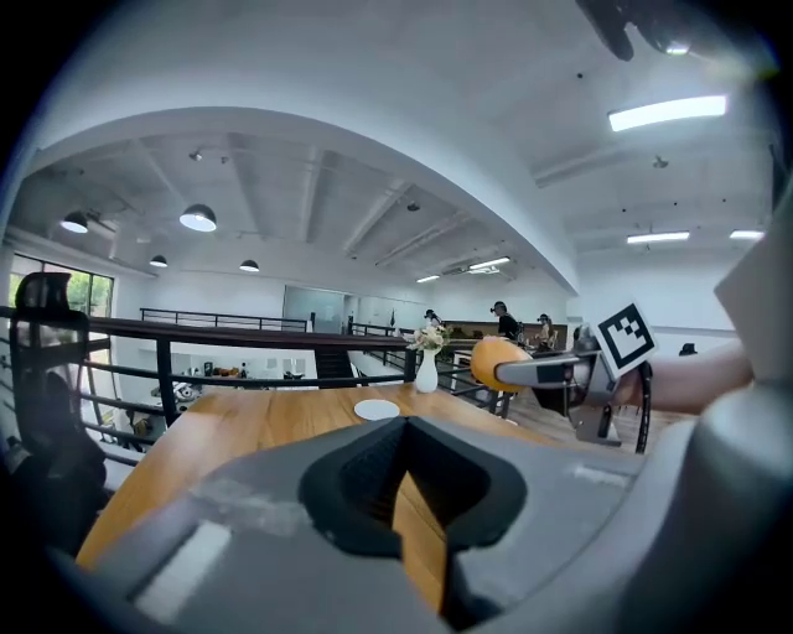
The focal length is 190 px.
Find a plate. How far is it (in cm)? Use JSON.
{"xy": [377, 409], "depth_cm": 63.4}
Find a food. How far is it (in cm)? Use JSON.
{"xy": [488, 360], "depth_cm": 22.7}
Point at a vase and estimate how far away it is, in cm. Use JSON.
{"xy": [428, 368], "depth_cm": 89.0}
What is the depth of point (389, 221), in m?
4.260
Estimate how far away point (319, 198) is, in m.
3.602
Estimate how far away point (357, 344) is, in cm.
94.2
